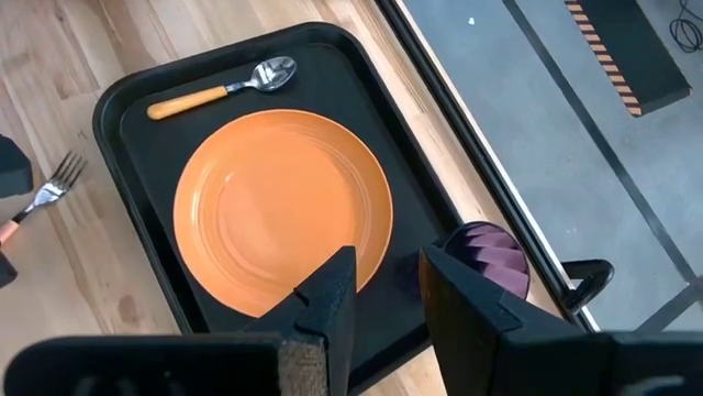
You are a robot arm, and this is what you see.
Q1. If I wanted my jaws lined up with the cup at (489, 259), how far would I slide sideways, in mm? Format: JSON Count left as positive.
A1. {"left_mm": -115}

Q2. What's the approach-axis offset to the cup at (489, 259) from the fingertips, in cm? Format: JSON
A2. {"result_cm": 20.6}

